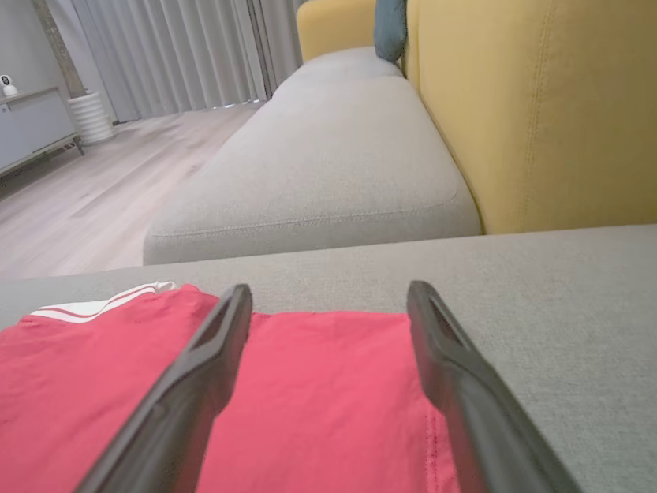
From the look of it, the point at <72, 78> is 308 cm from the camera.
The depth at the point at <645, 363> is 23 cm.
Between the point at <591, 486> and the point at <601, 202>, the more distant from the lens is the point at <601, 202>.
The camera sees the point at <27, 103> at a depth of 248 cm.
In camera coordinates, the point at <101, 294> has a depth of 42 cm.
Relative to the camera, the point at <195, 24> sits at a depth of 344 cm.
